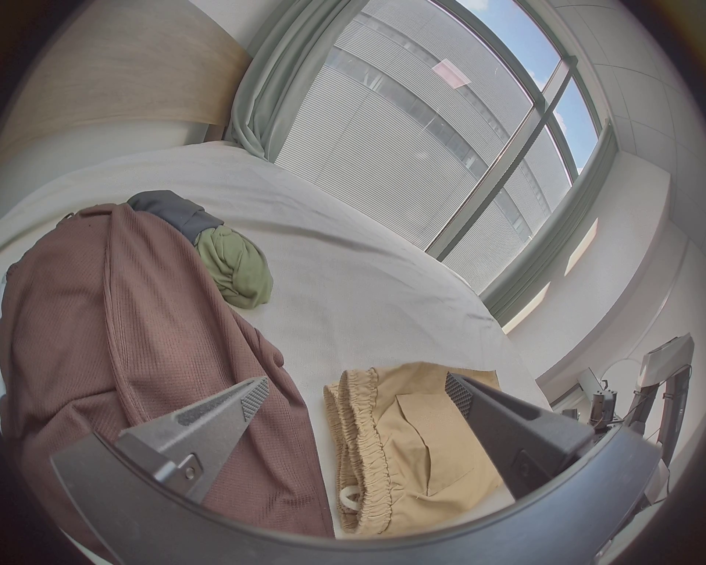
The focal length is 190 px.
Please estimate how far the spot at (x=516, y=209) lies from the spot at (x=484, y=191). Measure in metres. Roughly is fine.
0.36 m
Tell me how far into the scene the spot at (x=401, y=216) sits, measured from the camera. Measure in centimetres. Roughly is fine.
128 cm
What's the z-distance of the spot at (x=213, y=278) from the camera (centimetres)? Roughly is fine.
19 cm
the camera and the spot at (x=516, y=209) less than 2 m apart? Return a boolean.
true
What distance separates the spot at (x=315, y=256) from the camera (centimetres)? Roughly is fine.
40 cm
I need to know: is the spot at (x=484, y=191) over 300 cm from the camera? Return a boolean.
false
